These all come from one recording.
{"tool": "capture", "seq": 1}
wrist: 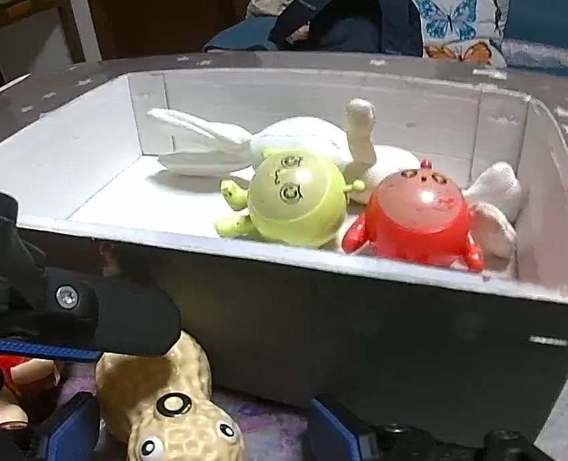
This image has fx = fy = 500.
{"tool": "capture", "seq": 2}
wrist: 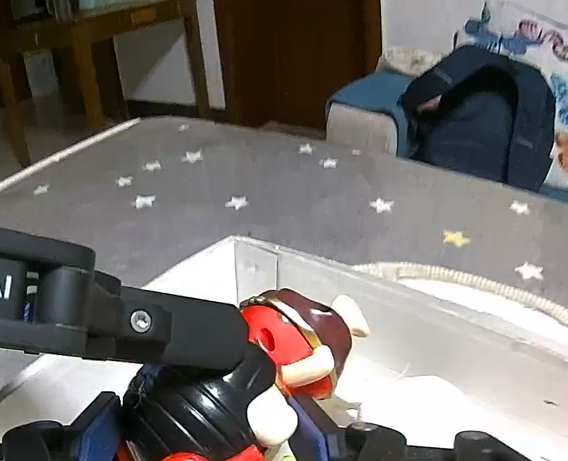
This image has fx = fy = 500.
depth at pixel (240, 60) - 243.0 cm
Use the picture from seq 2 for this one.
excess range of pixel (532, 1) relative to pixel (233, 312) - 140.8 cm
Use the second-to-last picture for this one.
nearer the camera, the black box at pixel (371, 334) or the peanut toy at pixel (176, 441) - the peanut toy
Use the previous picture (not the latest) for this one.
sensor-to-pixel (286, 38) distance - 126.9 cm
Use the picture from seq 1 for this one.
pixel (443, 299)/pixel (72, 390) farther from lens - pixel (72, 390)
